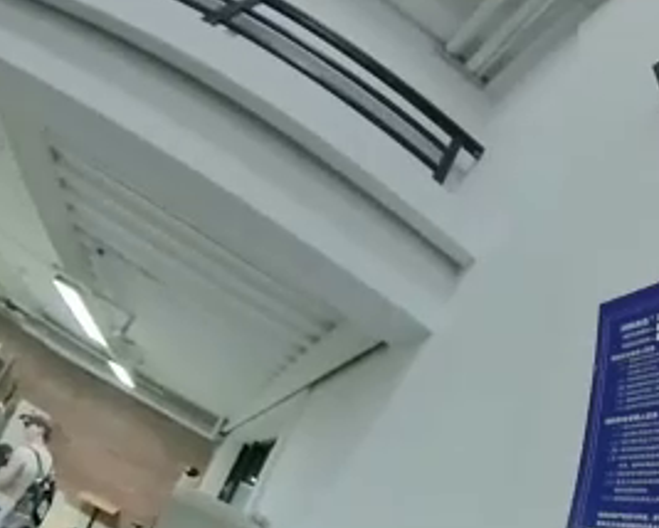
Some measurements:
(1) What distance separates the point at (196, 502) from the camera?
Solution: Around 42.9 in.
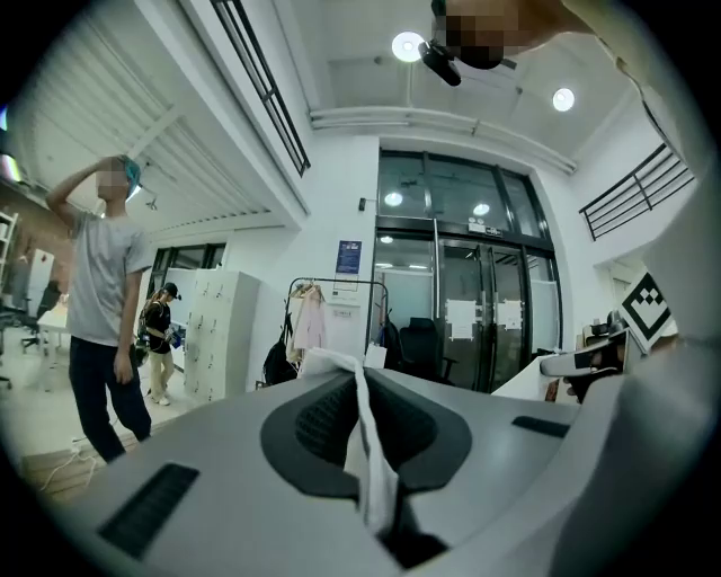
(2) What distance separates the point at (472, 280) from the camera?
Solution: Around 93.8 in.
